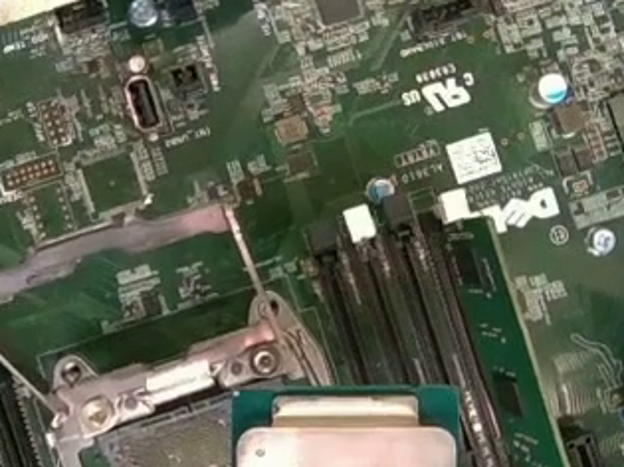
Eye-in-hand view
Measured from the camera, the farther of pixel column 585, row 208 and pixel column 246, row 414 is pixel column 585, row 208.
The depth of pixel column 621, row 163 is two hundred nineteen millimetres.
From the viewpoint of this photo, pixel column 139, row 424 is two hundred nine millimetres away.
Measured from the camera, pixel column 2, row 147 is two hundred twelve millimetres away.
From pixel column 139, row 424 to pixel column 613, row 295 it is one hundred thirty-three millimetres.
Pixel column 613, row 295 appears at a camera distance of two hundred eighteen millimetres.
